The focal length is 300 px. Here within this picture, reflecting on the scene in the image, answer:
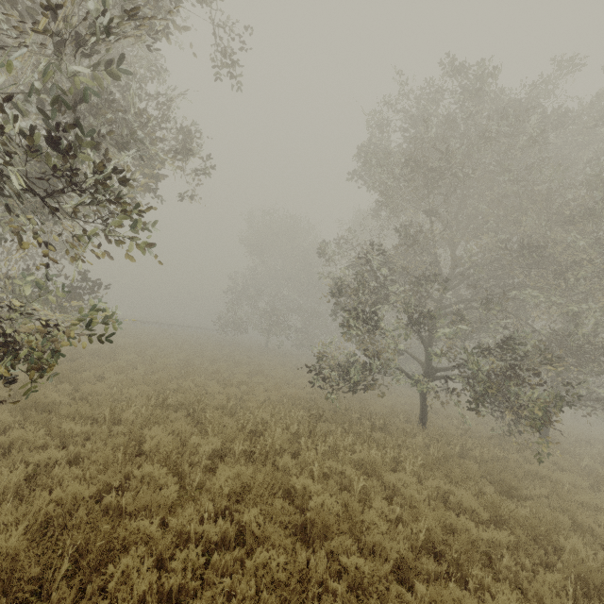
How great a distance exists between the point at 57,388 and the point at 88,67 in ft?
28.4

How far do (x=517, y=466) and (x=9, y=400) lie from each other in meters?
15.1

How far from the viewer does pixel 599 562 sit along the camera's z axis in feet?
17.7

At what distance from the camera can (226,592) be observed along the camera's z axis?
12.1ft

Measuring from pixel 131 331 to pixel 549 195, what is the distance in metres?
31.0

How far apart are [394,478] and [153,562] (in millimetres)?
5467

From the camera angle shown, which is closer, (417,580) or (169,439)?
(417,580)

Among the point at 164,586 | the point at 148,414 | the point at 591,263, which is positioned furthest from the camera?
the point at 591,263

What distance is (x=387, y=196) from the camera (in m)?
12.4

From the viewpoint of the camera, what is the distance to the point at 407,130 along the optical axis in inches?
483

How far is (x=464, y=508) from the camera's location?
20.9 feet

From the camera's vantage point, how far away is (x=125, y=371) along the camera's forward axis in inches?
495

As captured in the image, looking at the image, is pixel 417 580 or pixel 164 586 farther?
pixel 417 580

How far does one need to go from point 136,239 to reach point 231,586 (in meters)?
4.65

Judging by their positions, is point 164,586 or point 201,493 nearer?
point 164,586

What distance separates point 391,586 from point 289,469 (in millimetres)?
3309

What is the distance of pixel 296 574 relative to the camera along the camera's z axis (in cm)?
379

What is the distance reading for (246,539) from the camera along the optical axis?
462 cm

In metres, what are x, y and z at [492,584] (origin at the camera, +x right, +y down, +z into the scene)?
(2.78, 4.13, 4.42)

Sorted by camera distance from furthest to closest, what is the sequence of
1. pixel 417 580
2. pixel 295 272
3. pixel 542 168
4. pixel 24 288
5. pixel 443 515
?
1. pixel 295 272
2. pixel 542 168
3. pixel 443 515
4. pixel 24 288
5. pixel 417 580

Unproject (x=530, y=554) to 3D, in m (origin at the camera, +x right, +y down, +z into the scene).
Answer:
(4.20, 4.64, 5.55)

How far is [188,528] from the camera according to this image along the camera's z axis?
4422mm
